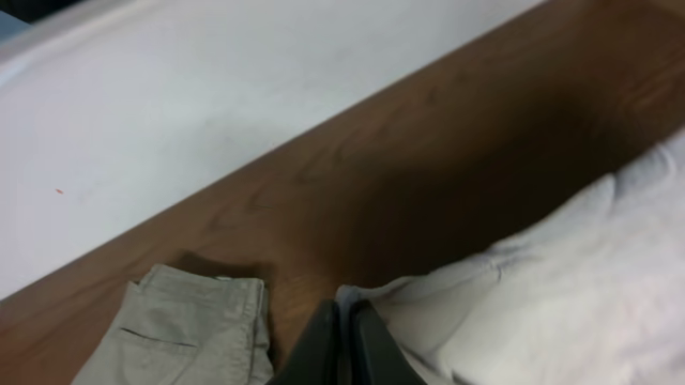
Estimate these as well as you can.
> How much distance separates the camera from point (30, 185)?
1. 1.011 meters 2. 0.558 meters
2. 0.558 meters
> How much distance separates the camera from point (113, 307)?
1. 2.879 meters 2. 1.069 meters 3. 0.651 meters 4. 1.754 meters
3. 0.651 meters
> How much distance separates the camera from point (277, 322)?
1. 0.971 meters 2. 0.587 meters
2. 0.587 meters
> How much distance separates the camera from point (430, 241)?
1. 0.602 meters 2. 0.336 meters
1. 0.602 meters
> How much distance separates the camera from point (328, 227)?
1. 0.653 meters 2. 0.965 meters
1. 0.653 meters
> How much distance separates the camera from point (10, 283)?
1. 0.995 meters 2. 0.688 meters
2. 0.688 meters
